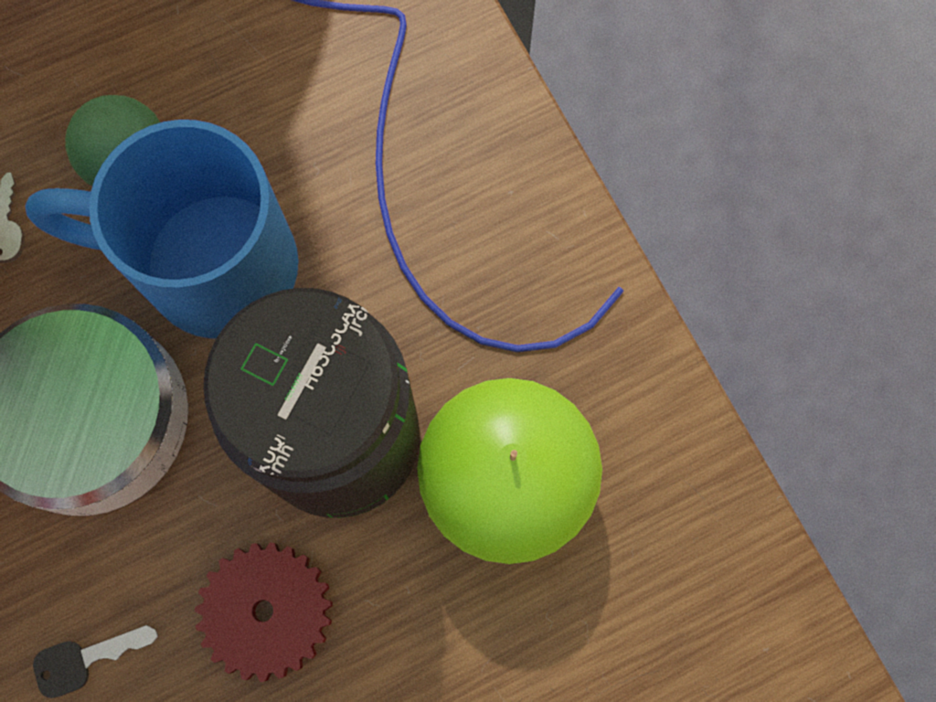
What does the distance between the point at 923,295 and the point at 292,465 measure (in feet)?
1.804

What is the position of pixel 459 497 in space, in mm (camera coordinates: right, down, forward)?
(-3, 54, 404)

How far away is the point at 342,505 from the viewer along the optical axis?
1.365ft

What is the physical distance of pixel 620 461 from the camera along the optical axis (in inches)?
18.42

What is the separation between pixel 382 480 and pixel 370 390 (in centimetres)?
6.1

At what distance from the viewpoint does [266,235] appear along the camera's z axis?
42.1 cm

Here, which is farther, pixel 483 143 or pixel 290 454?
pixel 483 143

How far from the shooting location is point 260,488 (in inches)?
18.30

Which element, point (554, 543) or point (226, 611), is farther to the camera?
point (226, 611)

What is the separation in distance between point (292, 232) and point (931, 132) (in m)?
0.402

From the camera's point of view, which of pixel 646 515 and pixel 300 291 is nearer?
pixel 300 291

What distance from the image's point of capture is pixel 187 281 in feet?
1.338

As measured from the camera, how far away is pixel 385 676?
0.446 m

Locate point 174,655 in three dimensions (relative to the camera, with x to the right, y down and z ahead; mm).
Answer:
(-121, 125, 448)

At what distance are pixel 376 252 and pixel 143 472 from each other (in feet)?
0.456

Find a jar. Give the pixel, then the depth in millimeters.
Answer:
[313,401], 356 millimeters

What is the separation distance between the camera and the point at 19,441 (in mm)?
434

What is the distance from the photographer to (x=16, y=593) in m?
0.454
